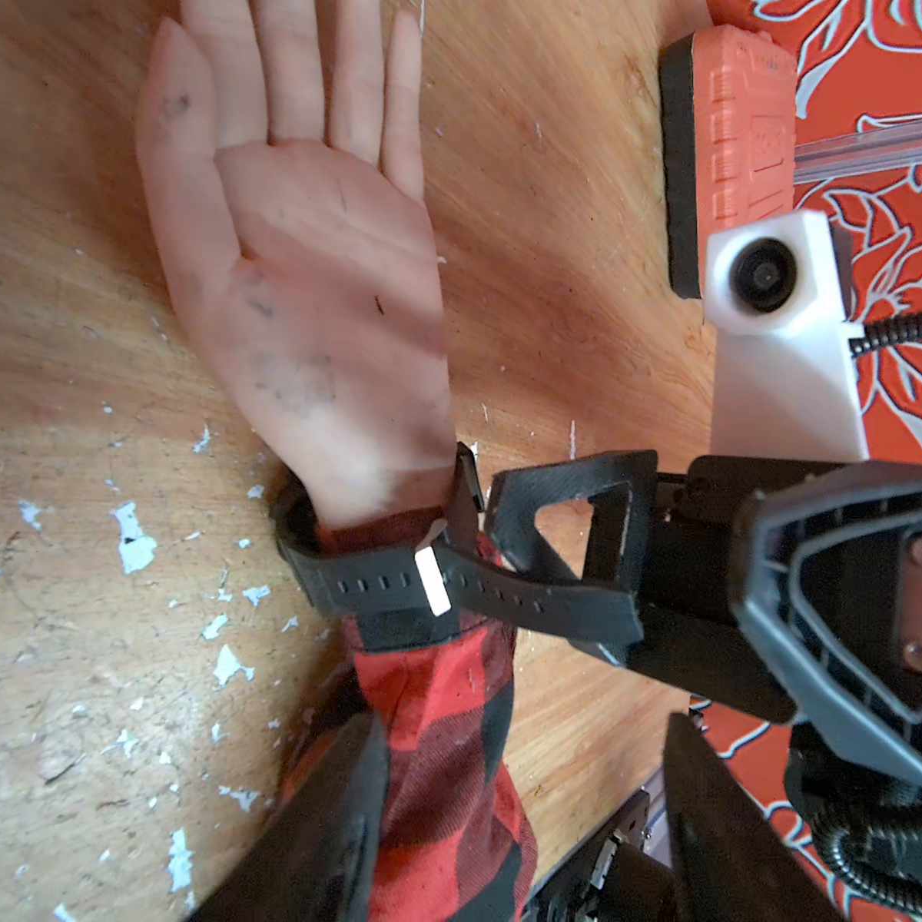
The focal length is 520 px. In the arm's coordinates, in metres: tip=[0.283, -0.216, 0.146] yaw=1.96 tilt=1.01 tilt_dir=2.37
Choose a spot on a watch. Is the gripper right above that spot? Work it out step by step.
Watch: at (379, 582)
Going straight down, the gripper lands at: (193, 582)
Error right in the picture ≈ 0.028 m
Error up in the picture ≈ 0.004 m
Picture right, in the arm's axes = (cos(yaw), sin(yaw)) = (cos(1.96), sin(1.96)) = (-0.379, 0.925)
Picture up, in the arm's axes = (-sin(yaw), cos(yaw)) = (-0.925, -0.379)
Move = error right × picture right + error up × picture up = 0.028 × (-0.379, 0.925) + 0.004 × (-0.925, -0.379) = (-0.014, 0.024) m
New position = tip + move = (0.283, -0.216) + (-0.014, 0.024) = (0.269, -0.192) m
Distance to move = √((-0.014)² + 0.024²) = 0.028 m
Lined up (within 0.02 m)? 0.028 ≥ 0.02, so no
